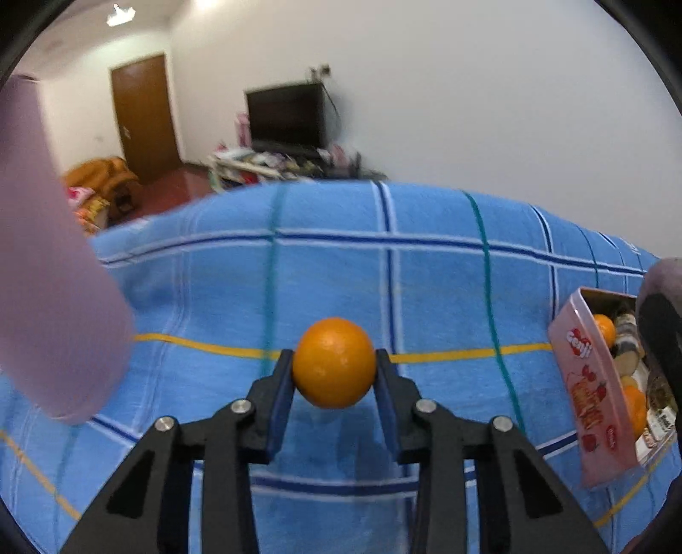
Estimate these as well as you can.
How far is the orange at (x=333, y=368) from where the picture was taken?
95 millimeters.

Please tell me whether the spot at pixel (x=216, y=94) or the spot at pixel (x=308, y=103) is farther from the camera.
The spot at pixel (x=216, y=94).

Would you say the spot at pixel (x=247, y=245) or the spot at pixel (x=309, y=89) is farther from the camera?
The spot at pixel (x=309, y=89).

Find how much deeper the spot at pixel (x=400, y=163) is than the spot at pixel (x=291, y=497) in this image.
1144 millimeters.

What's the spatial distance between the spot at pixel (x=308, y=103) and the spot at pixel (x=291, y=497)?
1636 millimeters.

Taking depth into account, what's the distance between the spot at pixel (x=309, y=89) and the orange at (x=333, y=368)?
1589 millimeters.

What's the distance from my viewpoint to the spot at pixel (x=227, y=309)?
161 millimeters.

